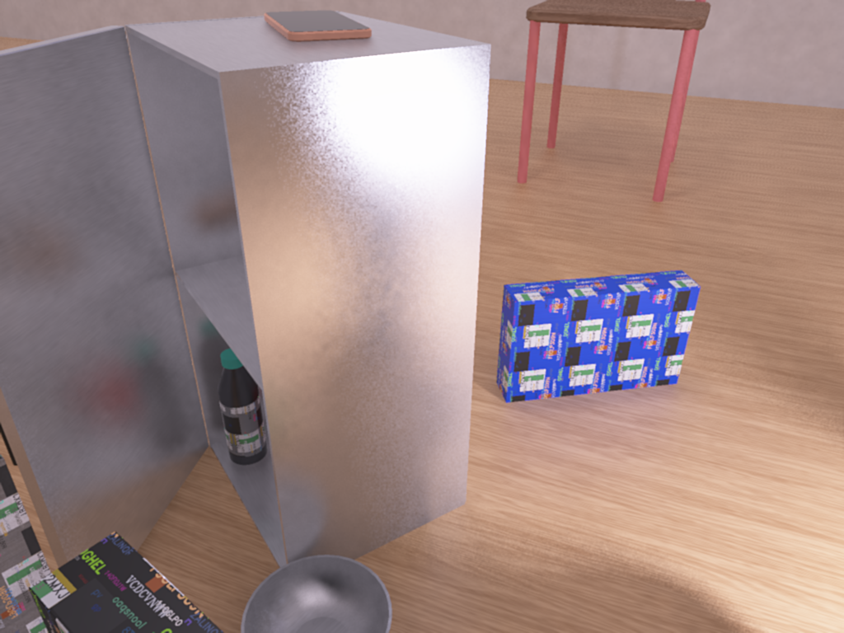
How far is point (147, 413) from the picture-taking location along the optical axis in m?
0.793

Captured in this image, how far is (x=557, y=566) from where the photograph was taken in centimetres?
78.7

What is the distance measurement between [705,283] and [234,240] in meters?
1.003

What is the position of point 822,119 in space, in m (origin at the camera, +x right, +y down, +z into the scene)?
(1.555, -0.766, 2.605)

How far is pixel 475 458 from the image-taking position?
945 mm

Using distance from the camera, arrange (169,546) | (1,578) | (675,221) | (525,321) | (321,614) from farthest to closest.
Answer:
(675,221) > (525,321) > (169,546) > (321,614) > (1,578)

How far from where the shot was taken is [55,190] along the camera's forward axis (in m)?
0.605

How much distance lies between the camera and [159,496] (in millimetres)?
838

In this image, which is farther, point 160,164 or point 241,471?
point 241,471

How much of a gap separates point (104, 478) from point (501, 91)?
264.3 cm

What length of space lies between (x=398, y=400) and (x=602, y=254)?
951 millimetres

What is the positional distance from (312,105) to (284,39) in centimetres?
12.5

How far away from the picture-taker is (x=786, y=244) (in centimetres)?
158.3

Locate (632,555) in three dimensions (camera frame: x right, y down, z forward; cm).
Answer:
(25.1, 28.6, 80.1)

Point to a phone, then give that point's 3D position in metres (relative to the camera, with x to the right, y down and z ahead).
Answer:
[316, 25], at (-0.098, -0.271, 0.625)

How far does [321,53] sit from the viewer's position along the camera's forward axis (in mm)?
546

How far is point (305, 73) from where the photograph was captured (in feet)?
1.665

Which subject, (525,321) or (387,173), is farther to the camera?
(525,321)
